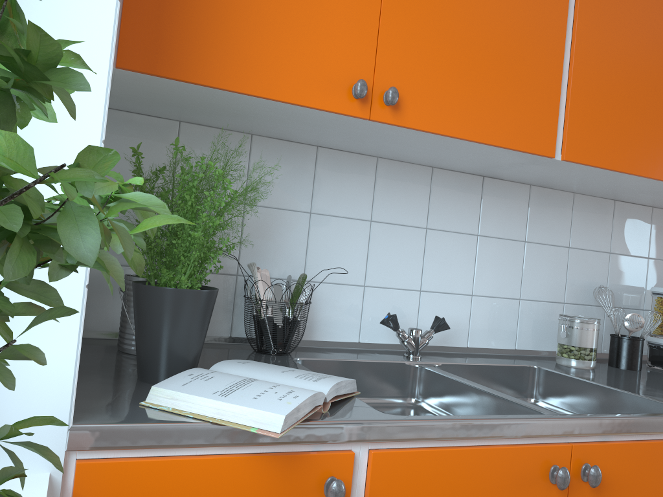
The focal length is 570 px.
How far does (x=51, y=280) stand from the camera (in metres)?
0.19

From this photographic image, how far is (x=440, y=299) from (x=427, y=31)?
80 centimetres

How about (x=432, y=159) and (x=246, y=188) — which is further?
(x=432, y=159)

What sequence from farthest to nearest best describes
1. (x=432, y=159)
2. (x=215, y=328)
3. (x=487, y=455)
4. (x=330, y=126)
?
(x=432, y=159), (x=215, y=328), (x=330, y=126), (x=487, y=455)

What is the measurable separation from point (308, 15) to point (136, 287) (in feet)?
2.11

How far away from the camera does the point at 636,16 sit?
152 centimetres

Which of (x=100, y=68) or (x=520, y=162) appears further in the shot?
(x=520, y=162)

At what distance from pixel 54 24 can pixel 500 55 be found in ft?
3.31

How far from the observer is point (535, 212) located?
186cm

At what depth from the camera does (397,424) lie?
904 millimetres

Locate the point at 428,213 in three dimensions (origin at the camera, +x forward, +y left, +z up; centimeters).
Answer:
(171, -34, 9)

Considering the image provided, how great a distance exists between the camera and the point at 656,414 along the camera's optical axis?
1.15 meters

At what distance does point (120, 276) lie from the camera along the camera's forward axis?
23cm

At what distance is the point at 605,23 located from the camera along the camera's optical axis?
4.85 ft

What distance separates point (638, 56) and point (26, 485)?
1663mm

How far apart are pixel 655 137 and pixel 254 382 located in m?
1.31

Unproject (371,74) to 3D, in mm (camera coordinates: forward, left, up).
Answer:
(1229, -122, 360)

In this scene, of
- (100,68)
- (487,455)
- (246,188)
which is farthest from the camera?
(246,188)

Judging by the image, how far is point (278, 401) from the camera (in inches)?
32.4

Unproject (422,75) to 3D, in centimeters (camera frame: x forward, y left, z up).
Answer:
(128, -24, 37)

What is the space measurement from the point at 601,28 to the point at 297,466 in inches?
52.1

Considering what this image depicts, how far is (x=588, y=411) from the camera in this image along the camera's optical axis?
1.46 meters

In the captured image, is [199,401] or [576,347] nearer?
[199,401]
